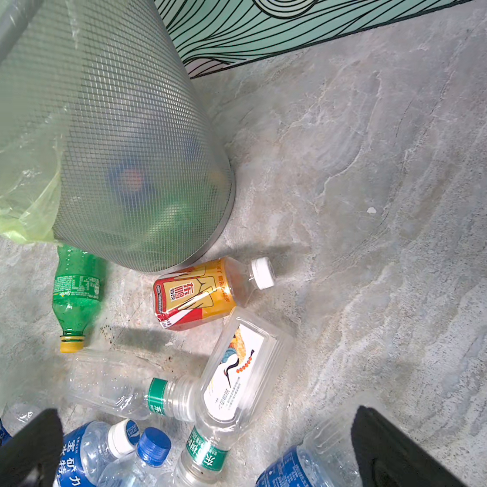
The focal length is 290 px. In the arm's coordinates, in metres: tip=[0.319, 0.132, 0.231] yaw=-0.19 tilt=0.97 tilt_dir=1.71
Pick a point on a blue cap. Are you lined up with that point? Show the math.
Blue cap: at (154, 443)
Going straight down, the gripper lands at: (301, 407)
Offset right in the picture ≈ -0.140 m
Offset up in the picture ≈ -0.030 m
Picture right, in the arm's axes = (cos(yaw), sin(yaw)) = (cos(-0.19), sin(-0.19)) = (0.982, -0.189)
Picture up, in the arm's axes = (-sin(yaw), cos(yaw)) = (0.189, 0.982)
Move = offset right · picture right + offset up · picture up = -0.140 · (0.982, -0.189) + (-0.030) · (0.189, 0.982) = (-0.143, -0.003) m
New position = tip + move = (0.319, 0.132) + (-0.143, -0.003) = (0.176, 0.129) m
Distance to move = √((-0.143)² + (-0.003)²) = 0.143 m
Lined up (within 0.02 m)? 0.143 ≥ 0.02, so no
